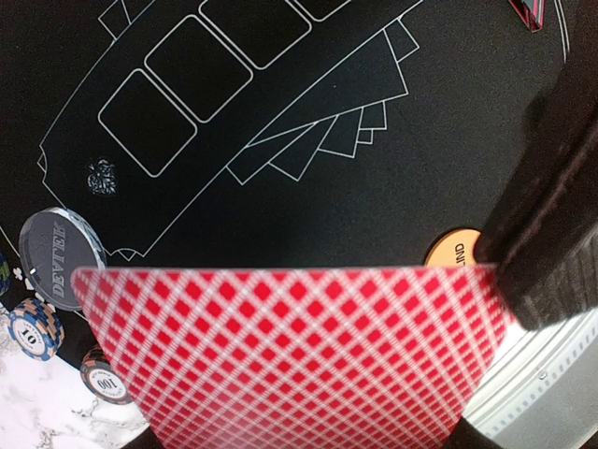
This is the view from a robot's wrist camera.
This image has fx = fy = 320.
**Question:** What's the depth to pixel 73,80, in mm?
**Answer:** Around 117 millimeters.

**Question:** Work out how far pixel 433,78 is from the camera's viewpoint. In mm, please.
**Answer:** Around 136 millimeters.

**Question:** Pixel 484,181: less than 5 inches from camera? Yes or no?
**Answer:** No.

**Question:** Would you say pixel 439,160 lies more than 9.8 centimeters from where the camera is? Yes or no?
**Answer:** Yes.

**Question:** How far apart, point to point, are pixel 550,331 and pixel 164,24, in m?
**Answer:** Around 0.355 meters.

